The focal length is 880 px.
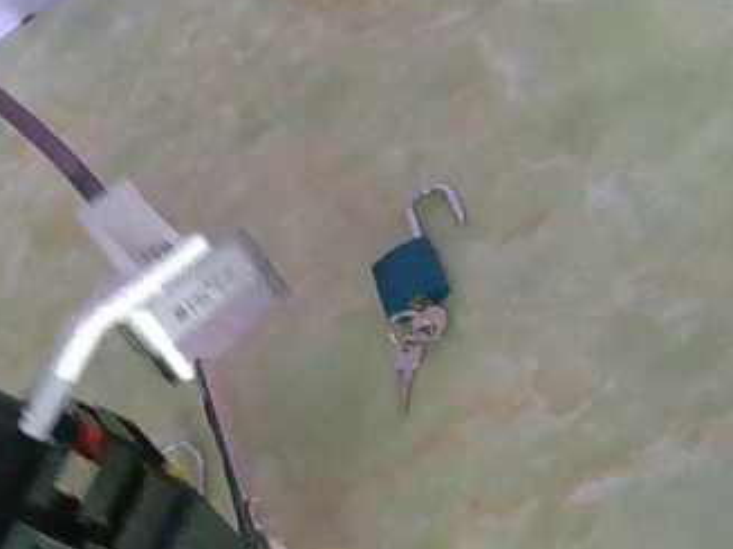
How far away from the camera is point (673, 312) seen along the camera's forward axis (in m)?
0.274

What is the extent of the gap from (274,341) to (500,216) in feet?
0.347

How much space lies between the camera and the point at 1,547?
19.2cm

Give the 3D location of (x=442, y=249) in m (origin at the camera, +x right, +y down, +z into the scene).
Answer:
(0.028, -0.009, 0.334)

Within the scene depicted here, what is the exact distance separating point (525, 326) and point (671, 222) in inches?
2.22

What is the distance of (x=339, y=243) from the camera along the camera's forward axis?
1.198ft

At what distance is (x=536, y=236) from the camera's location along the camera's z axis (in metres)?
0.313

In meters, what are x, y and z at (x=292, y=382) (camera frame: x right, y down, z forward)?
(-0.030, 0.042, 0.345)

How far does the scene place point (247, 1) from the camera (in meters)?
0.492

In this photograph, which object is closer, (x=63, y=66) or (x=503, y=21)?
(x=503, y=21)

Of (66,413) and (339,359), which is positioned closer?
(66,413)

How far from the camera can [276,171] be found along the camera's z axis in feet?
1.344

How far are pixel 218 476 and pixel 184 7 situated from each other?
0.313m

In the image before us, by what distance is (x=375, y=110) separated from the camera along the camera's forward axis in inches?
15.35

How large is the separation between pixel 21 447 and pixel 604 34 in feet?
0.833

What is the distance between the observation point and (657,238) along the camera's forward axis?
0.288 metres

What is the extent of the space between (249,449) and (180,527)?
12.8cm

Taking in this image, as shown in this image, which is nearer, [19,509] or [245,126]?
[19,509]

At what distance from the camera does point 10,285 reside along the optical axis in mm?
500

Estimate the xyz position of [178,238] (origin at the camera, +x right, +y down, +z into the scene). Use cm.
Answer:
(-5.2, -1.0, 23.8)

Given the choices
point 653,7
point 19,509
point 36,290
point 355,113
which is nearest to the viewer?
point 19,509

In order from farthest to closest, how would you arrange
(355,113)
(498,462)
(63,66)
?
(63,66) → (355,113) → (498,462)

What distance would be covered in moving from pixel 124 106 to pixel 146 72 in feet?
0.082
